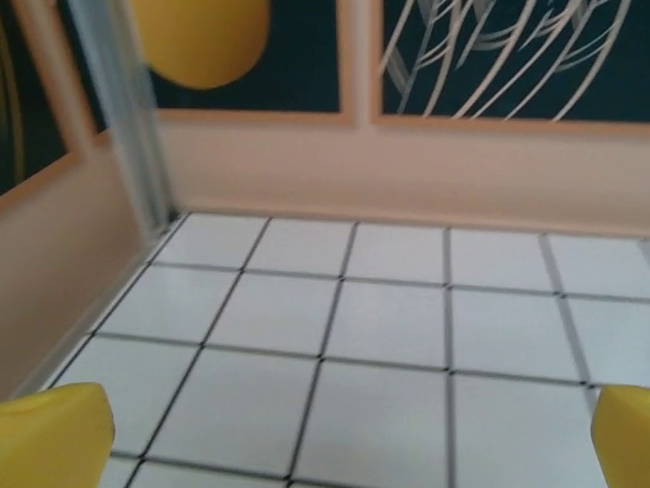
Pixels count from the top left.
Question: Please determine how far apart the point at 462,477 and the point at 632,350 are. Use centimeters. Leave out the unit.
Answer: 18

Question: Tell me the distance from the viewpoint to the point at 632,350. Use centimeters. Leave out the unit.
Answer: 37

Question: For this image, determine the depth of the point at 462,477. Use centimeters. Leave out the unit.
Answer: 30

Question: Distance of the point at 638,316 from the lens (centimeters)? Leave out the unit.
Answer: 40

